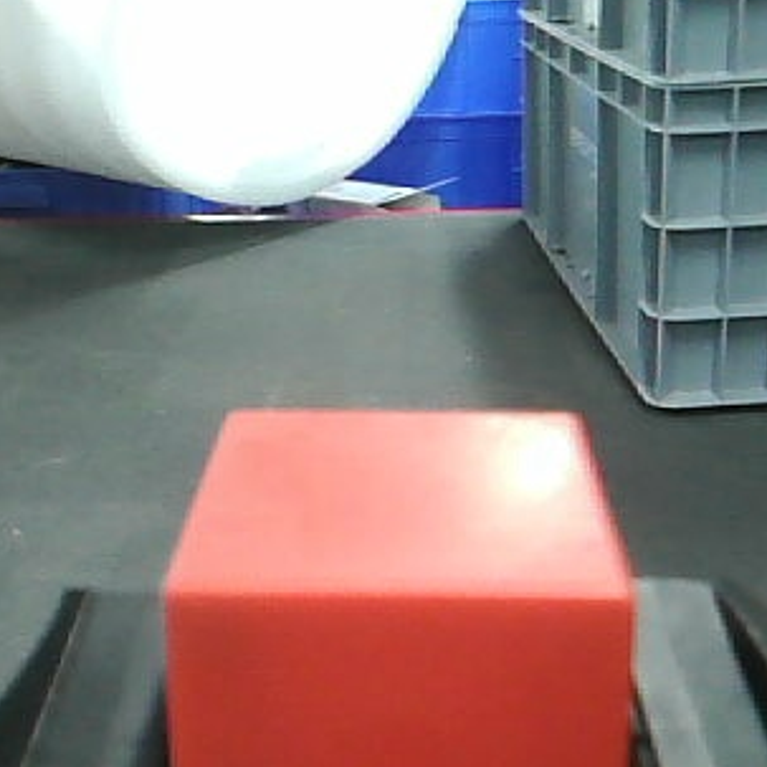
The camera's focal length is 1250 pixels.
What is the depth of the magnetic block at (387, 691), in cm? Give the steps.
Real size ≈ 3.2 cm
Endpoints: (170, 691), (629, 691)
Size in the image = 629 - 170 = 459 px
Distance = focal length * real size / size in the image = 1250 * 3.2 / 459 = 8.7 cm
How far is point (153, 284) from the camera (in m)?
1.196
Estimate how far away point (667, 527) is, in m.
0.721
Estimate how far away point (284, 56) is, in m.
1.270
